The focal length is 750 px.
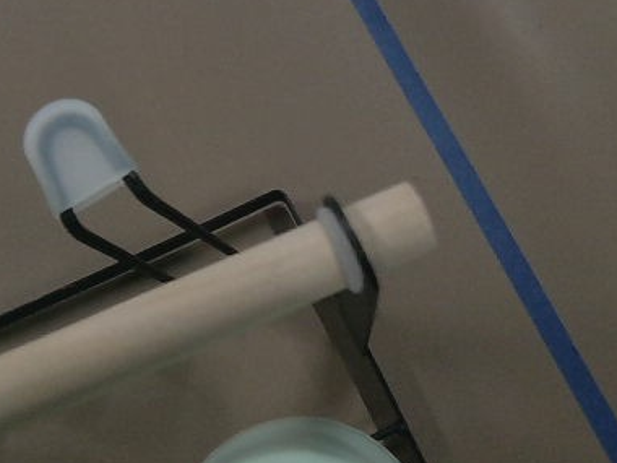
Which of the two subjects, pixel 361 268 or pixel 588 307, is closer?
pixel 361 268

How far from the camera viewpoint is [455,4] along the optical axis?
348 mm

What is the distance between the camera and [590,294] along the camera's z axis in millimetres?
314

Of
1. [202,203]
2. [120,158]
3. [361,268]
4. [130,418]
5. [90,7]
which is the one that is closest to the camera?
[361,268]

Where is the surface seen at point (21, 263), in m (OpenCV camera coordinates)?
(-0.126, 0.014, 0.328)

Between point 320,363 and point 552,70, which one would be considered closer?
point 320,363

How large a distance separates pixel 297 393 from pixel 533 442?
0.305 ft

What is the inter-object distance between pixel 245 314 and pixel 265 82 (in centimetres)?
22.4

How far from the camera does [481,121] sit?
0.334m

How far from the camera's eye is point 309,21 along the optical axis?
350 mm

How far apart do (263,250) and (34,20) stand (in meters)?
0.273

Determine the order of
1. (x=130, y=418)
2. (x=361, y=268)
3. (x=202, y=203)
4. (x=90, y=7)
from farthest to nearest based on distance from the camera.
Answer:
1. (x=90, y=7)
2. (x=202, y=203)
3. (x=130, y=418)
4. (x=361, y=268)

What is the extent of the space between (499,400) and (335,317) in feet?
0.236

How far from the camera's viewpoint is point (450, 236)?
0.322 metres

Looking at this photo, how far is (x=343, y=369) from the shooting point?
0.310m

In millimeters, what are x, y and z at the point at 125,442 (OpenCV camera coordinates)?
(-74, 86, 306)

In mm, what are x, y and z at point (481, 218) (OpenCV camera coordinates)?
(73, -6, 323)

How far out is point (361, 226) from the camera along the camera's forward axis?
13.7 centimetres

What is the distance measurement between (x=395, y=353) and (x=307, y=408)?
0.138ft

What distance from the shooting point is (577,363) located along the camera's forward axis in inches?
12.08

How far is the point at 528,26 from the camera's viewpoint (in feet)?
1.128

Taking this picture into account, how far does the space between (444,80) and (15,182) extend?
20.0cm

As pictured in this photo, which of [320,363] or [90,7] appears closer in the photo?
[320,363]
